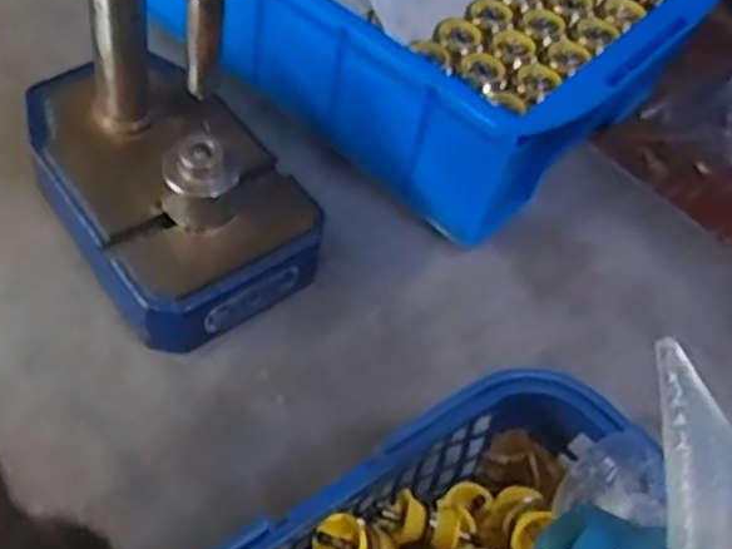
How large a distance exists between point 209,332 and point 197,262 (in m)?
0.045

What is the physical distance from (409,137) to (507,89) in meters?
0.062

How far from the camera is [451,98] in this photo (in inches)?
19.64

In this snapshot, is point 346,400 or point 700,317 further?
point 700,317

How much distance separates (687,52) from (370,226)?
31.5 centimetres

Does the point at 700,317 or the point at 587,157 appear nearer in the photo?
the point at 700,317

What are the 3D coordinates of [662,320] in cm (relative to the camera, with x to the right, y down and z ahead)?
(17.4, 2.8, 56.2)

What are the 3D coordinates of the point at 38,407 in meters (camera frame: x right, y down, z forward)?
(-0.180, 0.074, 0.456)

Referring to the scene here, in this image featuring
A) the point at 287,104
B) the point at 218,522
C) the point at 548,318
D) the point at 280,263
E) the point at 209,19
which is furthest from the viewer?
the point at 287,104

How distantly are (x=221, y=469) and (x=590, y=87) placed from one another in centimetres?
29.7

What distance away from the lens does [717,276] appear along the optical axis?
59.2cm

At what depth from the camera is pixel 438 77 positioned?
500mm

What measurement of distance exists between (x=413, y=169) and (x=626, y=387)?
0.579ft

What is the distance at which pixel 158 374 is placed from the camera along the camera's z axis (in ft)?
1.569

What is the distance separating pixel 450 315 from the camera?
536 millimetres

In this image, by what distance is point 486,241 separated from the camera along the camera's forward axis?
1.864ft

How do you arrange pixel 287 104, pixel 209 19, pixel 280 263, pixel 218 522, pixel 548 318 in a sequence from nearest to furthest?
pixel 209 19 → pixel 218 522 → pixel 280 263 → pixel 548 318 → pixel 287 104

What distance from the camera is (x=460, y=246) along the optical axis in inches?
22.12

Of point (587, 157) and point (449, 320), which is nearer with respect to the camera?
point (449, 320)

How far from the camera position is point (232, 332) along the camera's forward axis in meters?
0.499

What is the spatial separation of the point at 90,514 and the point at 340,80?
29.9 cm

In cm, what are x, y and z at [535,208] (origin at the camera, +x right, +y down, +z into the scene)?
(10.8, -4.3, 59.8)

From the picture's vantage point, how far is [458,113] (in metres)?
0.503
